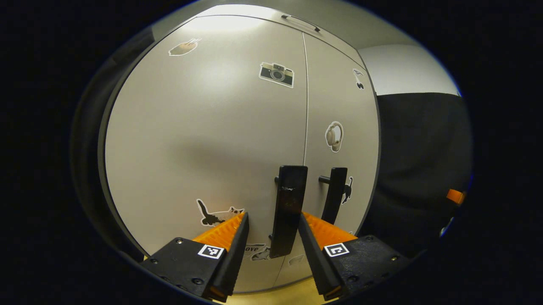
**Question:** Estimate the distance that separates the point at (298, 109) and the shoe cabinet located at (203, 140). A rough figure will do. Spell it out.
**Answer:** Twelve centimetres

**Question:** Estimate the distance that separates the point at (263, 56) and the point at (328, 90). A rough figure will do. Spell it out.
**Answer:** Twelve centimetres

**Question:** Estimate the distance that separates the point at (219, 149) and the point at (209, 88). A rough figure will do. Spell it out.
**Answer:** Seven centimetres

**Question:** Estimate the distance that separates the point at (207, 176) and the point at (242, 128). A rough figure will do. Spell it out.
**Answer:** Six centimetres

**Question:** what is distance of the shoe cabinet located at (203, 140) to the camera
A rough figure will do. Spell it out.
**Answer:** Twelve centimetres

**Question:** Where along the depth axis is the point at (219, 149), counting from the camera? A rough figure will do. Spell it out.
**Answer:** Twelve centimetres

